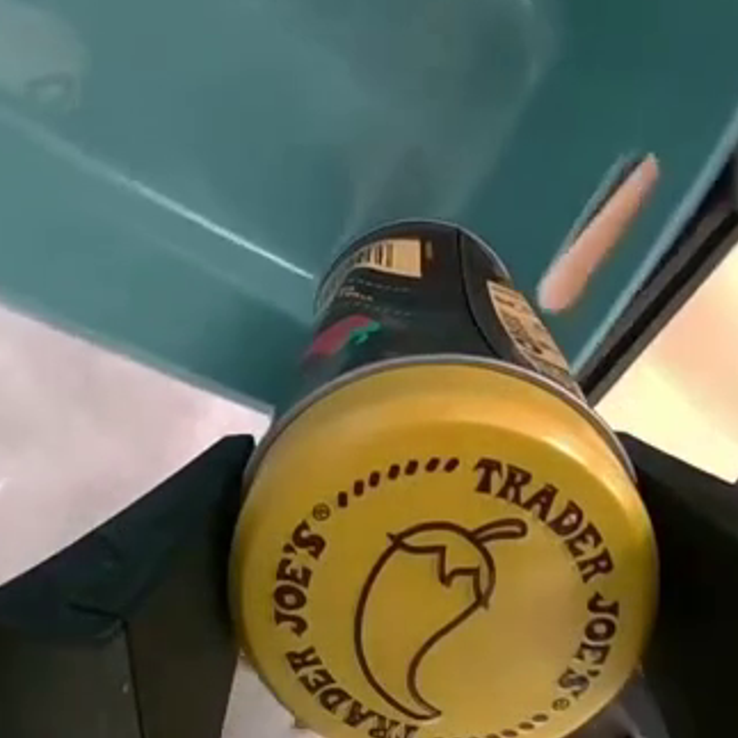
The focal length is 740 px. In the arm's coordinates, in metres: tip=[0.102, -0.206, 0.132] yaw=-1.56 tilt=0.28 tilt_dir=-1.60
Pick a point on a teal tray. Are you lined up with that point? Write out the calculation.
Teal tray: at (108, 110)
Where the gripper would land: (430, 463)
Offset right in the picture: about -0.045 m
Offset up in the picture: about 0.041 m
Picture right, in the arm's axes = (cos(yaw), sin(yaw)) = (cos(-1.56), sin(-1.56)) = (0.011, -1.000)
Picture up, in the arm's axes = (-sin(yaw), cos(yaw)) = (1.000, 0.011)
Move = offset right * picture right + offset up * picture up = -0.045 * (0.011, -1.000) + 0.041 * (1.000, 0.011) = (0.041, 0.045) m
Target = tip + move = (0.102, -0.206) + (0.041, 0.045) = (0.143, -0.161) m
Length of the move = sqrt(0.041^2 + 0.045^2) = 0.061 m
Lined up (within 0.02 m)? 0.061 >= 0.02, so no
